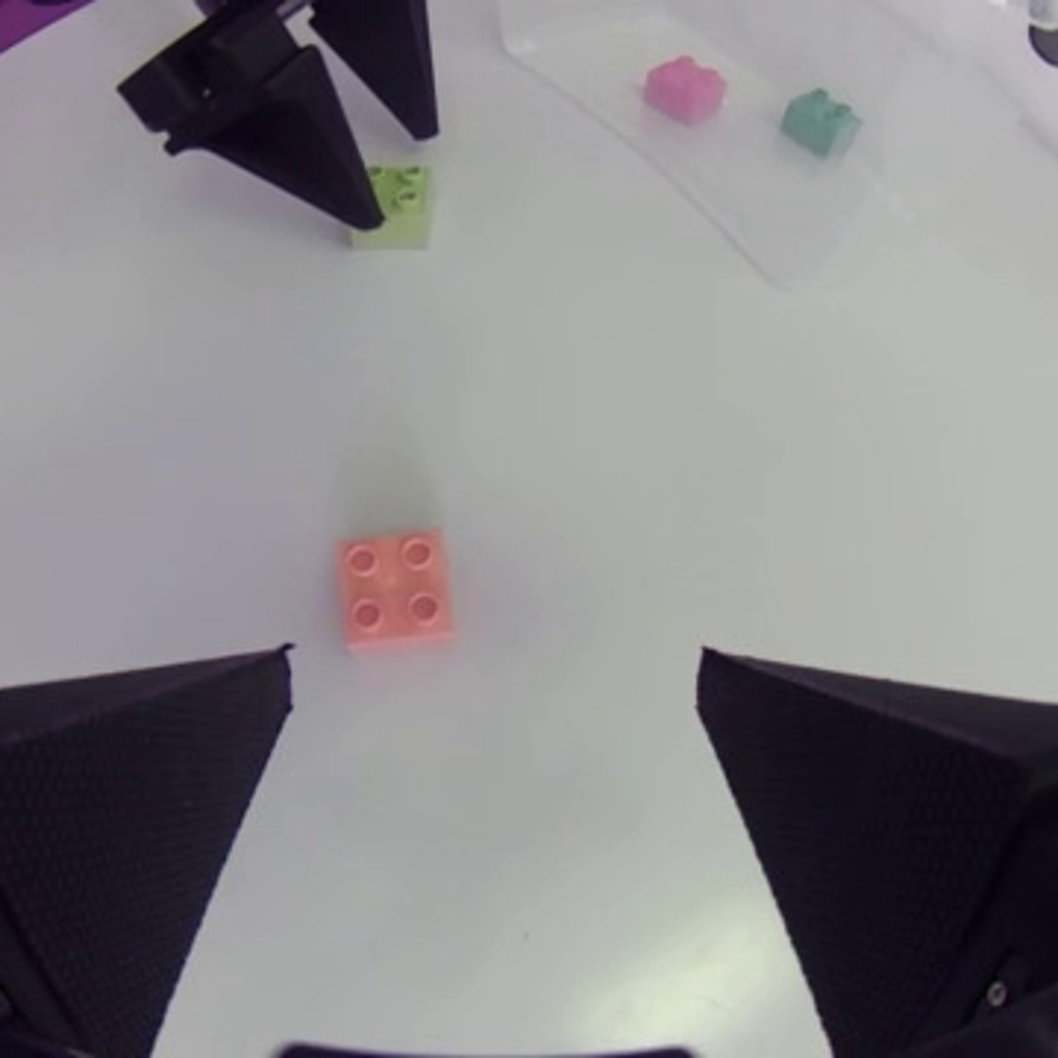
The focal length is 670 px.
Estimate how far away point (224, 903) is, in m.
0.166
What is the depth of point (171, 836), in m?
0.066
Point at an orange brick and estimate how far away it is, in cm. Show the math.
Location: (395, 589)
Opposite edges: (338, 595), (449, 582)
Size in the image = sqrt((449 - 338)^2 + (595 - 582)^2) = 112 px
Actual size: about 3.2 cm
Depth = focal length * actual size / size in the image = 670 * 3.2 / 112 = 19.1 cm
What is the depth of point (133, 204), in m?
0.275
